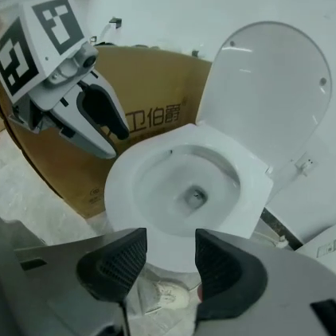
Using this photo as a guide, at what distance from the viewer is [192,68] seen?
39.7 cm

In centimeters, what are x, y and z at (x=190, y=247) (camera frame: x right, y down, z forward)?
(3.9, 13.7, 18.1)

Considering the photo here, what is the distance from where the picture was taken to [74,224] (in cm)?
51.3

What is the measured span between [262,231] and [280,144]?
25.39 inches

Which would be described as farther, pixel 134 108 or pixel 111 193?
pixel 134 108

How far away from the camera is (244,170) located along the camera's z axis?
1.032ft

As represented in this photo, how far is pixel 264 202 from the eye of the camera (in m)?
0.249

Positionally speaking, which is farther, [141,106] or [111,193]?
[141,106]

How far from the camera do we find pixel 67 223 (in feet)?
1.668

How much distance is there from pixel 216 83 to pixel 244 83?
0.093 metres

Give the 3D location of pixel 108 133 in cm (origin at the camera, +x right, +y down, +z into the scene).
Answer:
(-19.5, -11.3, 36.3)

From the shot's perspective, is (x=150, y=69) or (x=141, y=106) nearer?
(x=150, y=69)

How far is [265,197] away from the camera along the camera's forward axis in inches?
10.13

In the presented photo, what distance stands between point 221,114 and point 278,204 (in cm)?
60.8

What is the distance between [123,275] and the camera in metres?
0.065

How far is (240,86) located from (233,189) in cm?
33.9

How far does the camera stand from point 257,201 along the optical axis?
0.822 ft

